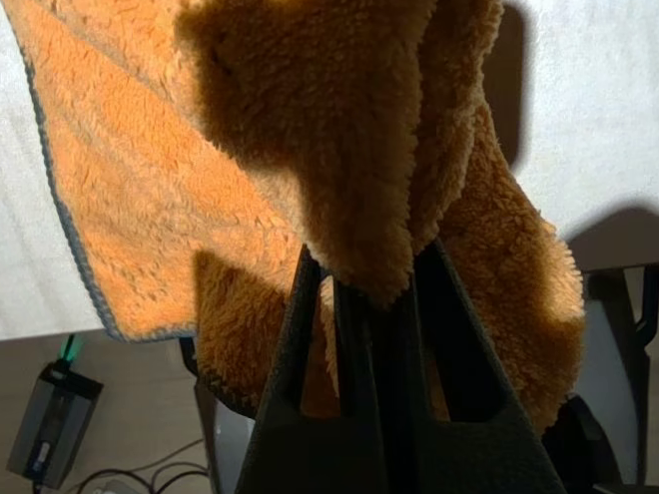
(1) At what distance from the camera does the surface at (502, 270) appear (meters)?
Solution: Maybe 0.121 meters.
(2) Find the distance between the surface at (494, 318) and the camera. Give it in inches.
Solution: Around 4.8 inches.
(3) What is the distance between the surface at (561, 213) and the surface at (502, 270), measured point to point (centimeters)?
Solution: Straight line: 8.6 centimeters.
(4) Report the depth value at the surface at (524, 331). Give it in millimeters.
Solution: The depth is 121 millimeters.
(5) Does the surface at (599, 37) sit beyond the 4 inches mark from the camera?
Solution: Yes.
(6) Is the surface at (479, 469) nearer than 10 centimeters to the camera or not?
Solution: Yes.
